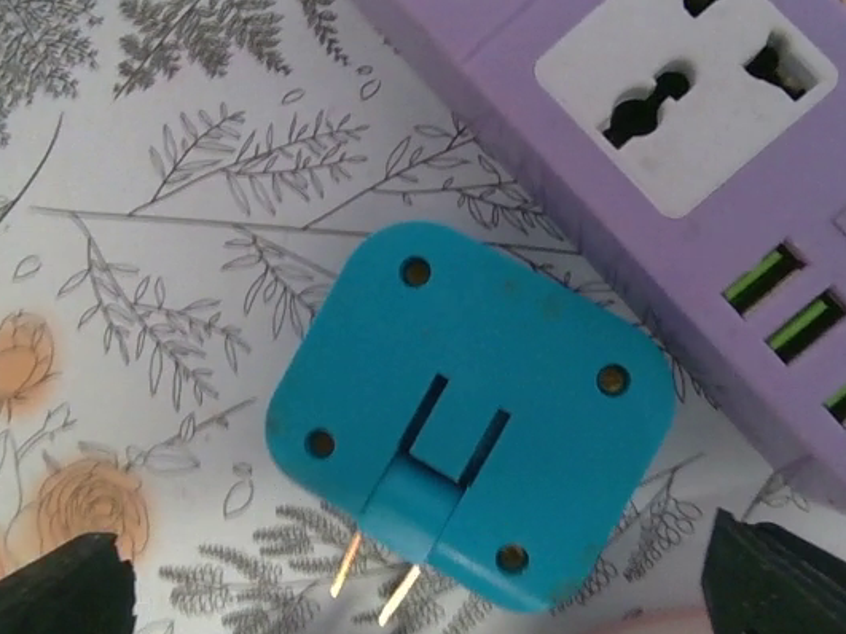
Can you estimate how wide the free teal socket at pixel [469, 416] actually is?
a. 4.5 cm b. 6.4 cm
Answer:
b.
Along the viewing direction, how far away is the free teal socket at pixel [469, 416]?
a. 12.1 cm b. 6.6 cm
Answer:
a.
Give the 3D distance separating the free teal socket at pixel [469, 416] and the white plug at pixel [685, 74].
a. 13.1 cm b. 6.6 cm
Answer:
b.
